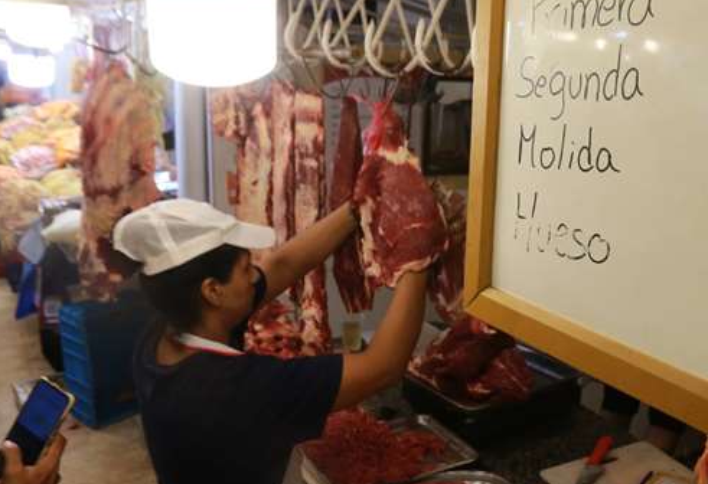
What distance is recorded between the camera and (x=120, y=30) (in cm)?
500

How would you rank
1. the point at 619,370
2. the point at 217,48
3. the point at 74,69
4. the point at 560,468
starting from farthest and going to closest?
the point at 74,69, the point at 560,468, the point at 217,48, the point at 619,370

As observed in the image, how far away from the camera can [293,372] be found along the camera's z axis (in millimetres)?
1680

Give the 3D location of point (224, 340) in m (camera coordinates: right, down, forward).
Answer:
(-0.33, 0.25, 1.90)

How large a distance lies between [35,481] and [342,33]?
1.30m

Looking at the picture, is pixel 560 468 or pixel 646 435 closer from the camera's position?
pixel 560 468

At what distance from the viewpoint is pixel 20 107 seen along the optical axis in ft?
35.7

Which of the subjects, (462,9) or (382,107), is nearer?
(382,107)

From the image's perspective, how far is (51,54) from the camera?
21.0 ft

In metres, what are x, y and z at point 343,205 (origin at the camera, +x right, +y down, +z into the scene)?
(-0.03, -0.10, 2.07)

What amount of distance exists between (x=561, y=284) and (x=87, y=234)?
320cm

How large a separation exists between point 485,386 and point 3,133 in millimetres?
7989

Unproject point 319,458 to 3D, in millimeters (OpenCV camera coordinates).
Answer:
(-107, 682, 2319)

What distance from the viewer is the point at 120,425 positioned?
499cm

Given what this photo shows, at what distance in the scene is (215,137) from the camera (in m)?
3.50

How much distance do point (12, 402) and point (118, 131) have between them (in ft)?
9.09

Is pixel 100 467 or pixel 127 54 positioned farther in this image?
pixel 100 467

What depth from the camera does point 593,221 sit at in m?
0.84

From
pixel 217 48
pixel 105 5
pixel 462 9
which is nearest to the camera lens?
pixel 217 48

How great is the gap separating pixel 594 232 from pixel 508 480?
1.53 meters

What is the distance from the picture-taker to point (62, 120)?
29.3 ft

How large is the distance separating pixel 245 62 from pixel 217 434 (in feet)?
2.70

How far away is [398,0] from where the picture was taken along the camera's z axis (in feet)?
5.33
